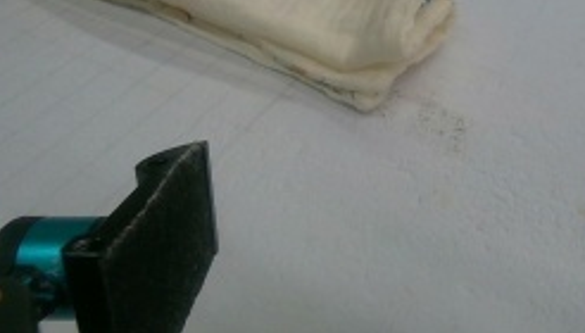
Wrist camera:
Quick check: how far is point (284,315) from point (384,17) (cm)? Round it. Answer in JSON. -> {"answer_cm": 12}
Quick check: how far is point (253,89) from point (455,179) (cm)? Round it. Answer in JSON. -> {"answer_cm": 9}
Quick check: how far is point (70,103) from point (36,24) (cm)? Round it. Answer in JSON. -> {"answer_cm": 7}
